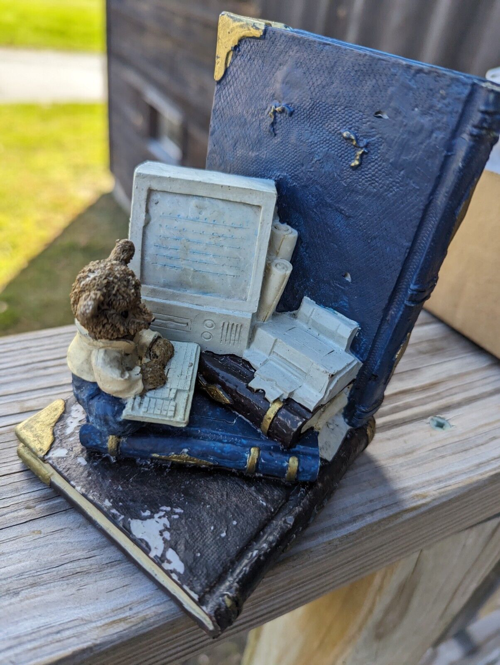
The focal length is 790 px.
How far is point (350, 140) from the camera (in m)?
0.301
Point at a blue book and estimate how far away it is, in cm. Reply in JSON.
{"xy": [223, 445], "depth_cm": 31.0}
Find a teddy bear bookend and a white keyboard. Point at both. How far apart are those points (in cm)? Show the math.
Teddy bear bookend: at (123, 355), depth ≈ 30.3 cm
White keyboard: at (170, 393), depth ≈ 30.6 cm
Offset across the image ≈ 2.3 cm
Depth offset = 30.6 - 30.3 = 0.3 cm
Total distance = √(offset across the image² + depth offset²) = √(2.3² + 0.3²) = 2.3 cm
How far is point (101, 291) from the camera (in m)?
0.280
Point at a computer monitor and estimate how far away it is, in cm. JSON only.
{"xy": [201, 251], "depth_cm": 31.5}
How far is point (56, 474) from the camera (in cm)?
31.6
